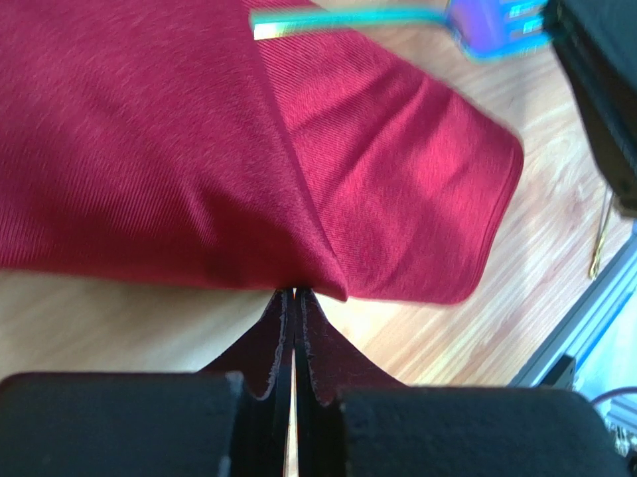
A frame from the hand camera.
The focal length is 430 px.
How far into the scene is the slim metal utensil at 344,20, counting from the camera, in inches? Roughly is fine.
6
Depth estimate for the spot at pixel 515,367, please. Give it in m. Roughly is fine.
0.35
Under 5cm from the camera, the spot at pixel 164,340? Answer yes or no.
No
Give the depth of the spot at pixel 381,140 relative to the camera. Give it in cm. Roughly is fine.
17
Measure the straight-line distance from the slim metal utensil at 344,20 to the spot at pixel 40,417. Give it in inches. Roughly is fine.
6
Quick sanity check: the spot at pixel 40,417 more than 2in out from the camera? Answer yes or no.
No
